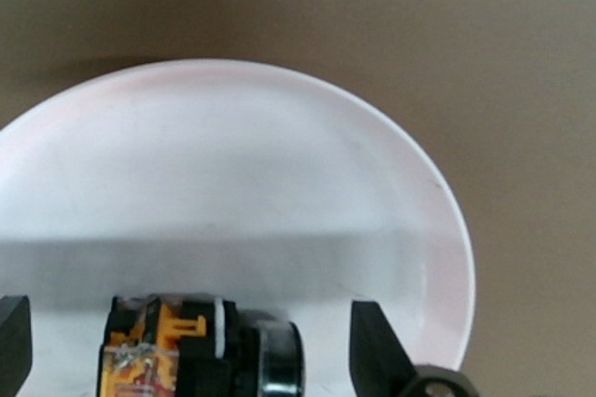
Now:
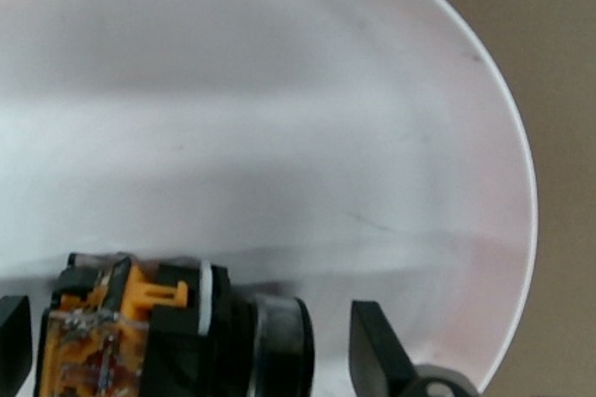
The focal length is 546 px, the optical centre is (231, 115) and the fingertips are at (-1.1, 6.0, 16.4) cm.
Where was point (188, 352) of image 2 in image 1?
[208, 371]
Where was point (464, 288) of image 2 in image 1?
[419, 337]
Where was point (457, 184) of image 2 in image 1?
[417, 264]
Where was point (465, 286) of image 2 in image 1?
[420, 336]
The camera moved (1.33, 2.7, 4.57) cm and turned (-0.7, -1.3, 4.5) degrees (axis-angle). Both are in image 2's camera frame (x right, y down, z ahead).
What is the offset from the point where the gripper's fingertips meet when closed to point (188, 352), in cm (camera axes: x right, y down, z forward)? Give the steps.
Match in image 1: (208, 371)
Lens distortion: small
Corrected for the turn = (208, 371) rotated by (0.7, 1.3, -4.5) degrees = (240, 363)
Disparity in x = 240 - 188 = 52 px
Pixels from centre = 240 - 231 = 9 px
Depth = (focal length · move right - pixels from centre · move ahead) / disparity = (546 · 1.33 - 9 · 4.57) / 52 = (726.18 - 41.13) / 52 = 685.05 / 52 = 13.2 cm
Right of the camera = (x - centre x) · depth / focal length = (188 - 231) · 13.2 / 546 = -1.0 cm
Down from the camera = (y - centre y) · depth / focal length = (352 - 115) · 13.2 / 546 = 5.7 cm
Offset = (right, down, depth) - fingertips = (-1.0, 5.7, 13.2) - (-1.1, 6.0, 16.4) = (0.1, -0.3, -3.2) cm
Between the fingers? maybe
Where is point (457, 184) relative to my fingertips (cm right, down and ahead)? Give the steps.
Match in image 1: (417, 264)
Lens distortion: small
Corrected for the turn = (417, 264) rotated by (0.7, 1.3, -4.5) degrees = (441, 242)
Disparity in y = 242 - 184 = 58 px
Pixels from centre = 242 - 115 = 127 px
Depth = (focal length · move down - pixels from centre · move ahead) / disparity = (546 · 2.7 - 127 · 4.57) / 58 = (1474.2 - 580.39) / 58 = 893.81 / 58 = 15.4 cm
Right of the camera = (x - centre x) · depth / focal length = (457 - 231) · 15.4 / 546 = 6.4 cm
Down from the camera = (y - centre y) · depth / focal length = (184 - 115) · 15.4 / 546 = 1.9 cm
Offset = (right, down, depth) - fingertips = (6.4, 1.9, 15.4) - (-1.1, 6.0, 16.4) = (7.5, -4.1, -1.0) cm
Between the fingers? no
